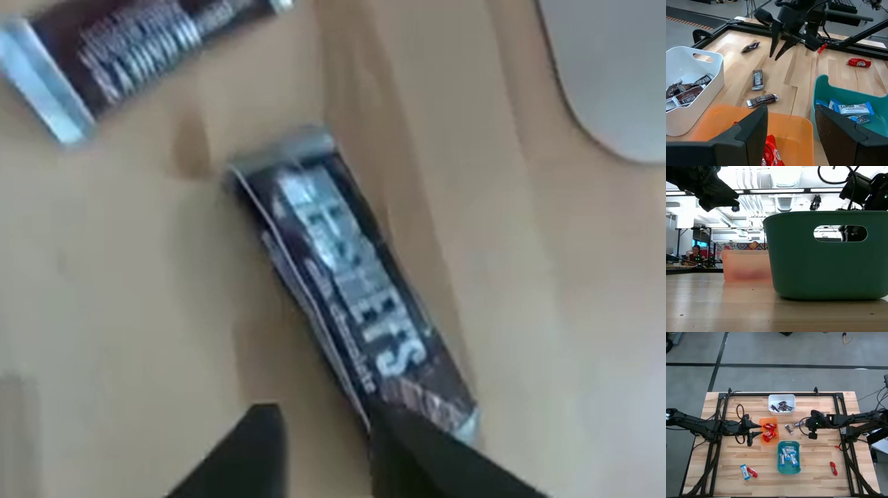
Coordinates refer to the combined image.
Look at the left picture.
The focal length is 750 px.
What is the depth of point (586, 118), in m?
0.21
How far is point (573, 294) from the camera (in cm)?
19.8
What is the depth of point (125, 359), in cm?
16.3
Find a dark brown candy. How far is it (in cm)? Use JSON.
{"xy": [359, 288], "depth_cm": 16.9}
